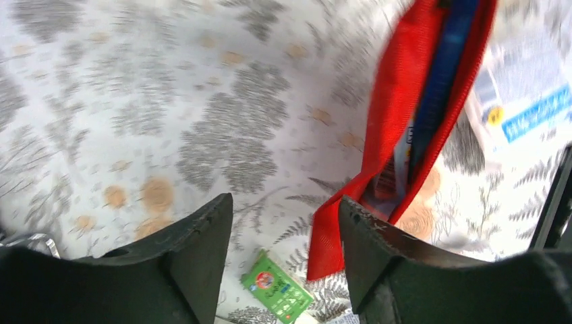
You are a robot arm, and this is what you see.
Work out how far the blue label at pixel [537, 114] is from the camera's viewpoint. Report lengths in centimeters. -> The camera is 24.7 centimetres from the blue label at pixel [537, 114].
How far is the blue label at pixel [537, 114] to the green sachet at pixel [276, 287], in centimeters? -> I get 27.0 centimetres.
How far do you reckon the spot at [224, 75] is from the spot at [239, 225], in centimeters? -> roughly 13.7 centimetres
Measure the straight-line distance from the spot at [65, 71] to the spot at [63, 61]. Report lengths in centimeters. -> It's about 0.9 centimetres.
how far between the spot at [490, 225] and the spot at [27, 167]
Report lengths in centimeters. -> That's roughly 43.5 centimetres.
